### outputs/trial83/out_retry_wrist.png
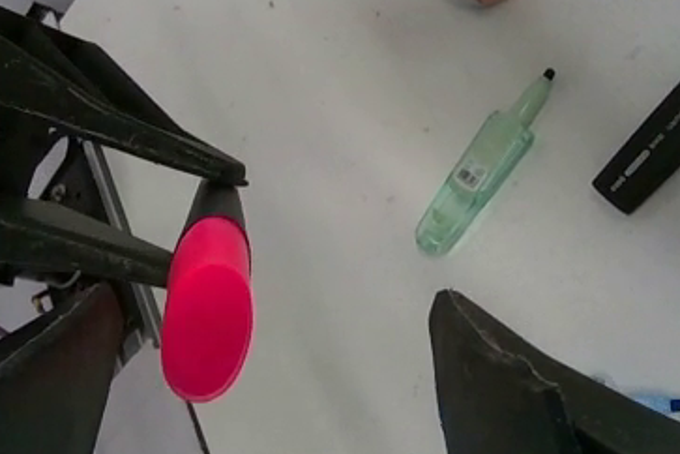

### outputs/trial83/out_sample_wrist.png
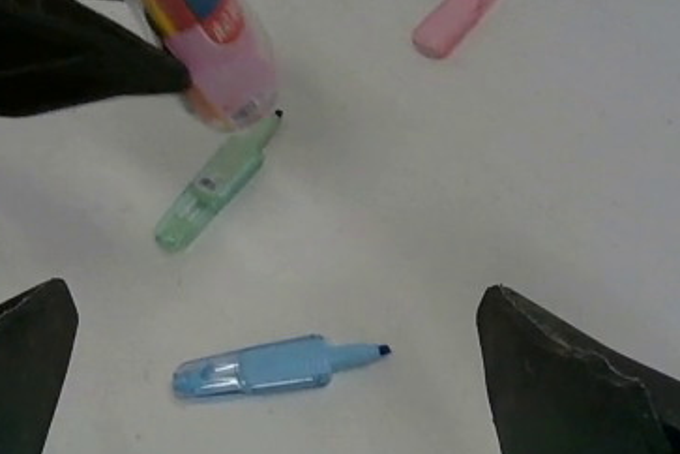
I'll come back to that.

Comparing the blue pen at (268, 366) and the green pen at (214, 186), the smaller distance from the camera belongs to the blue pen.
